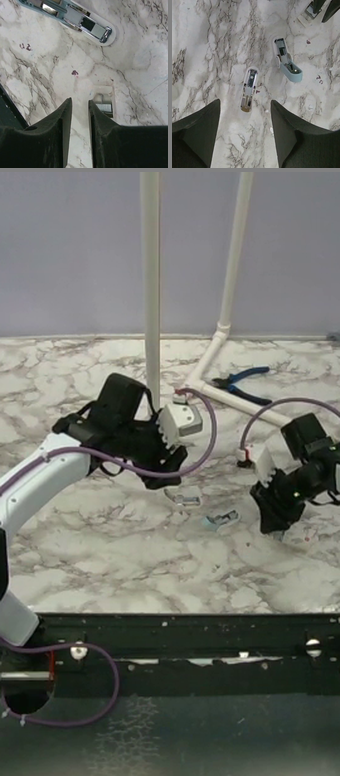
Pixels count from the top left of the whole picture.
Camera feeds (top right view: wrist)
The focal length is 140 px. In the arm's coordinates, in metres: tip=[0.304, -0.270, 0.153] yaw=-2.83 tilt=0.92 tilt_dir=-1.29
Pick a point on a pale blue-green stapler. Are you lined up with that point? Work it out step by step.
Pale blue-green stapler: pixel (288, 62)
Spot straight below the gripper: (245, 98)
Gap right in the picture ≈ 0.085 m
Gap up in the picture ≈ 0.070 m
Picture right, in the arm's axes = (cos(yaw), sin(yaw)) = (cos(-2.83), sin(-2.83)) = (-0.952, -0.307)
Picture up, in the arm's axes = (-sin(yaw), cos(yaw)) = (0.307, -0.952)
Move = gap right · picture right + gap up · picture up = 0.085 · (-0.952, -0.307) + 0.070 · (0.307, -0.952) = (-0.059, -0.093) m
New position = tip + move = (0.304, -0.270) + (-0.059, -0.093) = (0.245, -0.363) m
Distance to move = √((-0.059)² + (-0.093)²) = 0.110 m
Lined up (within 0.02 m)? 0.110 ≥ 0.02, so no
